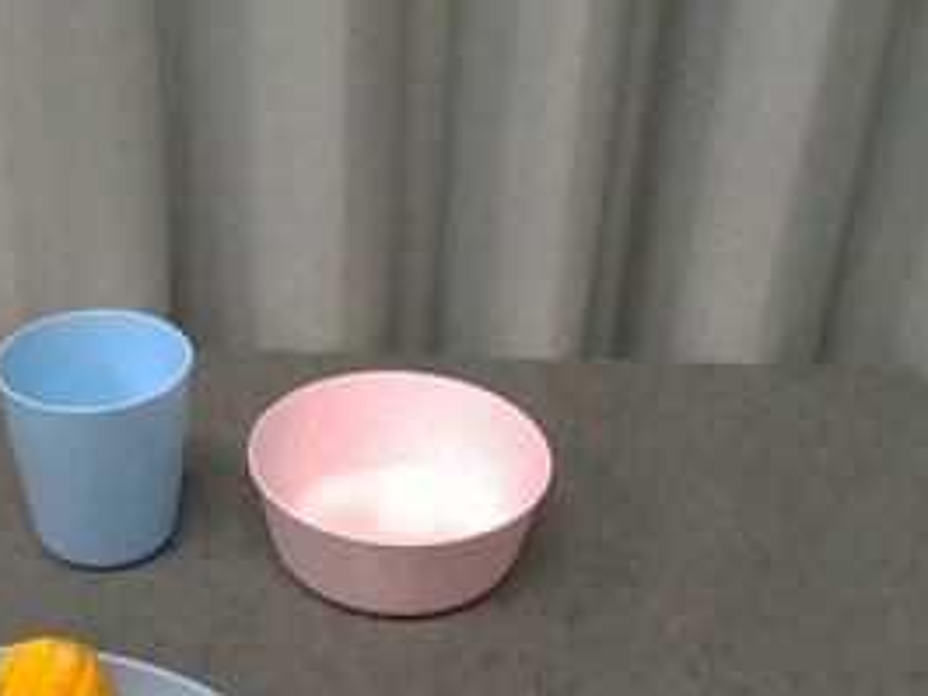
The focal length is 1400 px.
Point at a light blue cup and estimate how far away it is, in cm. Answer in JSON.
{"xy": [75, 459], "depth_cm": 52.7}
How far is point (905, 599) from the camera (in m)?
0.54
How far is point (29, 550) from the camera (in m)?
0.57
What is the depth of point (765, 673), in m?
0.51
